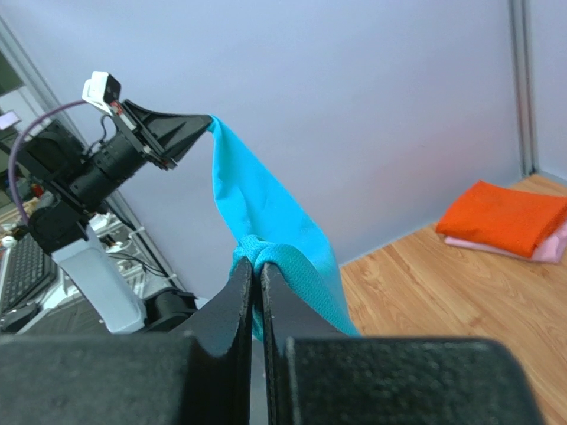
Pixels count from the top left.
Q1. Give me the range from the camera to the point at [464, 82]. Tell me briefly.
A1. Its depth is about 37.7 in.

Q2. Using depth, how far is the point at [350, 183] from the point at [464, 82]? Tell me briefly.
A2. Best guess: 14.5 in.

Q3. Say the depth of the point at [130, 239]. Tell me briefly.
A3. Its depth is about 35.9 in.

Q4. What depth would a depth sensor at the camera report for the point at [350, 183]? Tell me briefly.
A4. About 39.1 in from the camera.

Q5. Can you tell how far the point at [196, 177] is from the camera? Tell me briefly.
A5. About 35.6 in.

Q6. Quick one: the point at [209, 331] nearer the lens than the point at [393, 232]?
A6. Yep.

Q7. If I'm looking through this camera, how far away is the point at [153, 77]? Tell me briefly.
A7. Roughly 30.4 in from the viewpoint.

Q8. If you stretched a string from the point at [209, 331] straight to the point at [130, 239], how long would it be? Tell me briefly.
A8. It's about 36.0 in.

